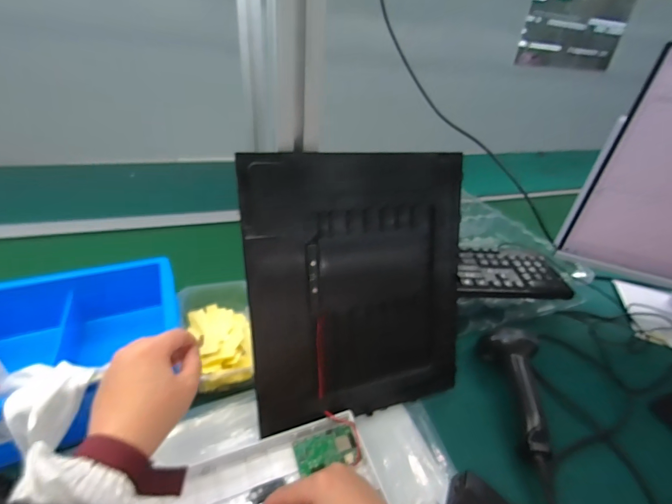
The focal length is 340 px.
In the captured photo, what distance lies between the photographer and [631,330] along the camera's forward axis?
49.6cm

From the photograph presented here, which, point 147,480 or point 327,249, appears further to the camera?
point 327,249

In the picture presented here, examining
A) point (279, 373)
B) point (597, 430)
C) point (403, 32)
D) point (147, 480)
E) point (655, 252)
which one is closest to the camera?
point (147, 480)

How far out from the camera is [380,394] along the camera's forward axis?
402 millimetres

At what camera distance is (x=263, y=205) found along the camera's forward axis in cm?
31.3

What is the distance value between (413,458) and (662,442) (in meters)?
0.279

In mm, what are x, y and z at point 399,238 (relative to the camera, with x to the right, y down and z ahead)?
(70, -15, 373)

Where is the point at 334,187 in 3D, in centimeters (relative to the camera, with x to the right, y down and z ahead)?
(-0.2, -6.3, 33.7)

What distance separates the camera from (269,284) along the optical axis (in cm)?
32.6

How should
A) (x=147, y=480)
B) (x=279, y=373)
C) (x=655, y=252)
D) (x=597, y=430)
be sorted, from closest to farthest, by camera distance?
(x=147, y=480) < (x=279, y=373) < (x=597, y=430) < (x=655, y=252)

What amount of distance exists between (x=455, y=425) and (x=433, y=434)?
1.17 inches

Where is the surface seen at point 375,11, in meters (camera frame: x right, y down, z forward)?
(0.070, -0.426, 0.597)

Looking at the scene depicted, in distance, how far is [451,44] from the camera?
0.795 meters

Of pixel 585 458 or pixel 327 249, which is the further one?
pixel 585 458

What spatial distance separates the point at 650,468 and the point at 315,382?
0.369 meters

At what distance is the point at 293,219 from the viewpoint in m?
0.324

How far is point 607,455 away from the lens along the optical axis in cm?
37.4

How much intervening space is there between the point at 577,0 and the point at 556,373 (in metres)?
0.576

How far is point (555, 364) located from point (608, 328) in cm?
13.1

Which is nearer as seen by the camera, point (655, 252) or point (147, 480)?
point (147, 480)

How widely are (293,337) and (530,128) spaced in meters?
0.667

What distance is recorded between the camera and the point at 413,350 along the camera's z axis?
0.404 m

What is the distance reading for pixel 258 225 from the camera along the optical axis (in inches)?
12.36
